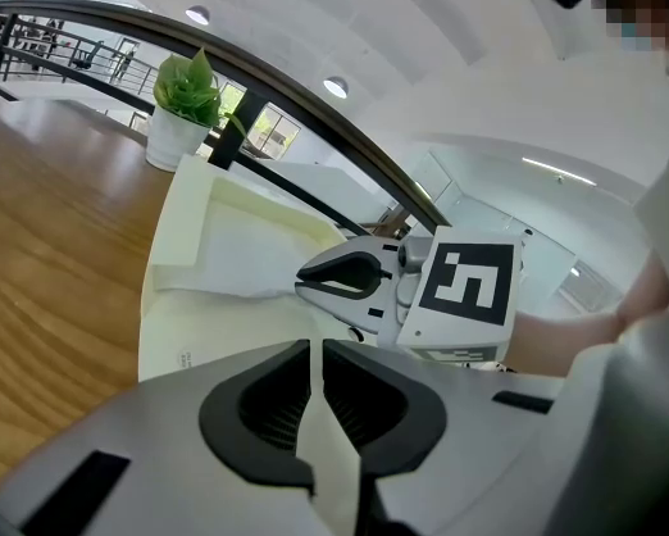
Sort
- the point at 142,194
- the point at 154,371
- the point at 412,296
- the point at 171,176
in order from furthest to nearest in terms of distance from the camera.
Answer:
the point at 171,176 > the point at 142,194 > the point at 412,296 > the point at 154,371

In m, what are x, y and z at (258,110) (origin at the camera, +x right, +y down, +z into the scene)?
(-0.180, -0.381, 0.361)

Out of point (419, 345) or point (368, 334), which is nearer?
point (419, 345)

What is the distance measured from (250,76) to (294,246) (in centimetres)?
41.6

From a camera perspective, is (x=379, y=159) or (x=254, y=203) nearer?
(x=254, y=203)

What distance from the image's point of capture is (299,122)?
15.74 inches

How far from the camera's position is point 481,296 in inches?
4.05

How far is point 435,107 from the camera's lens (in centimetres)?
216.2

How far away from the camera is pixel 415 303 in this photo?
12.6 centimetres

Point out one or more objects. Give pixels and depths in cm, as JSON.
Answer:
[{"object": "sheet", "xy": [228, 263], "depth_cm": 19.8}]

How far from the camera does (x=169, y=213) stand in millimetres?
112

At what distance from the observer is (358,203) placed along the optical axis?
7.166ft

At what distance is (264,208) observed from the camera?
0.306 m

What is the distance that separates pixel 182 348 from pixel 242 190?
237 mm

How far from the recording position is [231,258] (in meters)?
0.207

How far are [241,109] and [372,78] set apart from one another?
13.718ft

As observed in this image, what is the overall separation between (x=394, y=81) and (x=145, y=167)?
4.384m

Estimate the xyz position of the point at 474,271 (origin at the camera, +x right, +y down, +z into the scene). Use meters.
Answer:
(0.089, 0.003, 0.111)
